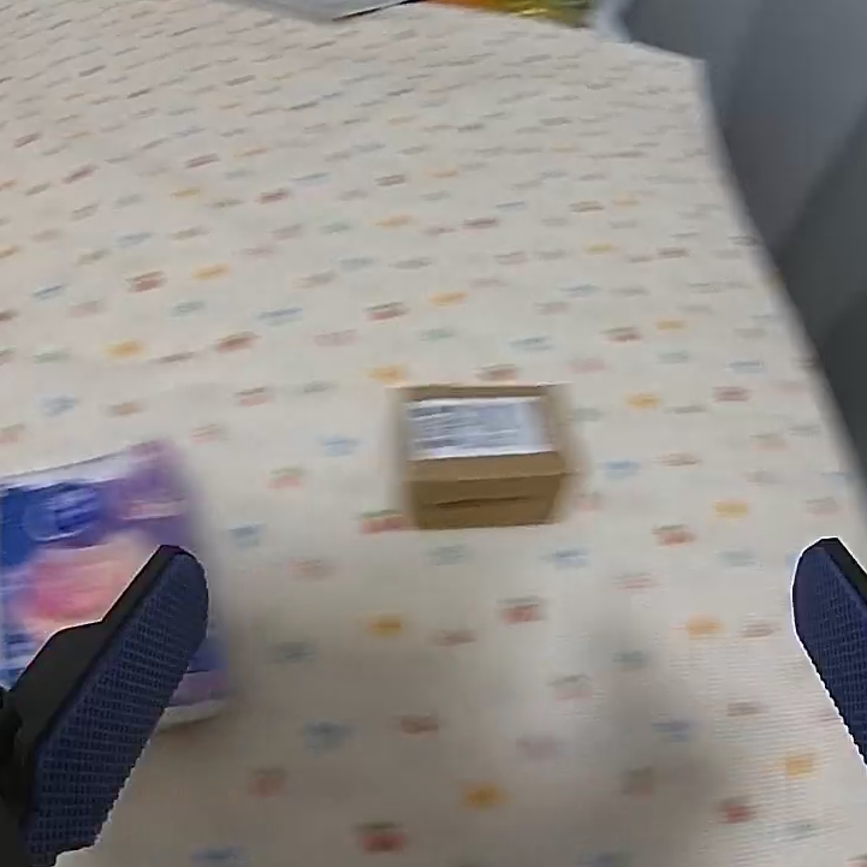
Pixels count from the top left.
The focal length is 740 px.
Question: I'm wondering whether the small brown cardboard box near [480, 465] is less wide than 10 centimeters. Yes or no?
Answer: Yes

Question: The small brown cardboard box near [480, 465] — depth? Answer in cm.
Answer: 19.1 centimeters, roughly.

